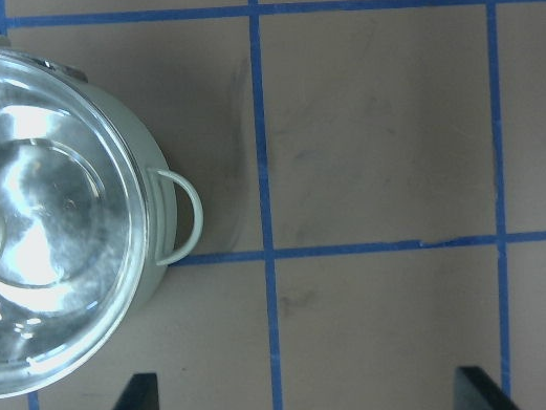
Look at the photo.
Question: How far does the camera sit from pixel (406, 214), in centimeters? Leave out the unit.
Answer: 48.7

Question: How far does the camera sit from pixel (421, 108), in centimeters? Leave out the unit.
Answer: 48.0

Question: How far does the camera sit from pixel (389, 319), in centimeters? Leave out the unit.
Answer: 49.5

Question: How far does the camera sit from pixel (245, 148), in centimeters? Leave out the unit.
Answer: 47.5

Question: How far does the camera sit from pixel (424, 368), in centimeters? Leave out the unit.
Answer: 50.0

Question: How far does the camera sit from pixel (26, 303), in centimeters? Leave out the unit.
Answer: 42.0

